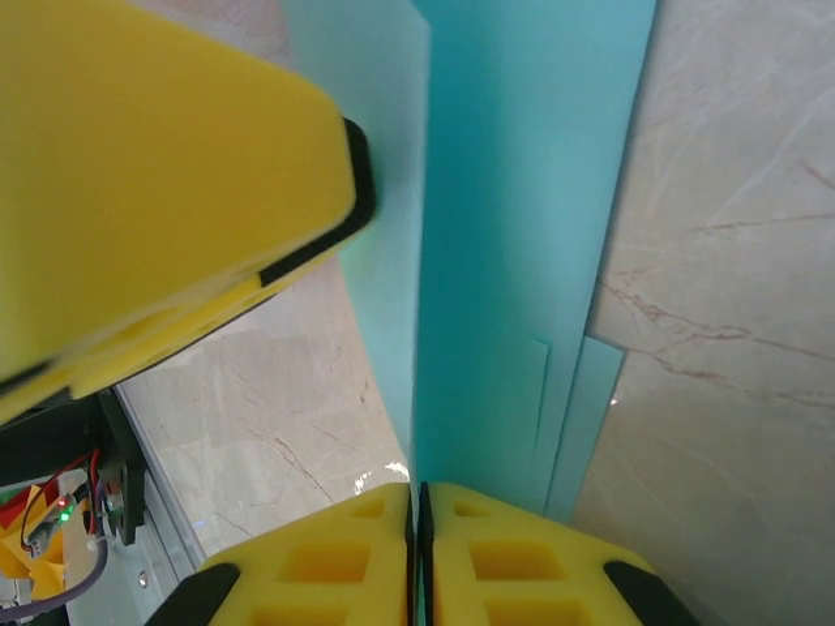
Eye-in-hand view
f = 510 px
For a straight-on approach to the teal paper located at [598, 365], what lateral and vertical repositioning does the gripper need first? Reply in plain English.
2 centimeters right and 3 centimeters up in the end effector's frame.

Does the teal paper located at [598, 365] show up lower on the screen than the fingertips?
No.

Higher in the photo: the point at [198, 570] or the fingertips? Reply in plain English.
The fingertips are higher in the photo.

